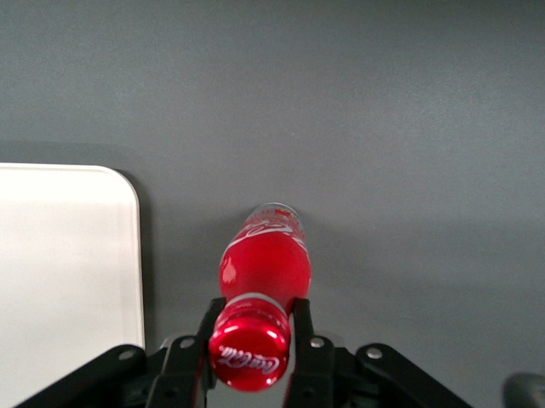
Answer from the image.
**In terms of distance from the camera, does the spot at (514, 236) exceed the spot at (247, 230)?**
Yes

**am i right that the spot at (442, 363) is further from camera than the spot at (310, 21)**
Yes

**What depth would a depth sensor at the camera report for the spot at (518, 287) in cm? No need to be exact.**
About 29 centimeters

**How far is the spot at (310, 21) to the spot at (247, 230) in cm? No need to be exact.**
About 18 centimeters

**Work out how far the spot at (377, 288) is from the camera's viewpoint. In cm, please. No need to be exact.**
About 29 centimeters

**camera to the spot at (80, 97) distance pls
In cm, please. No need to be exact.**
About 27 centimeters

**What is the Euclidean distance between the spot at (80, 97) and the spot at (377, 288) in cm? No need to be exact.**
About 30 centimeters

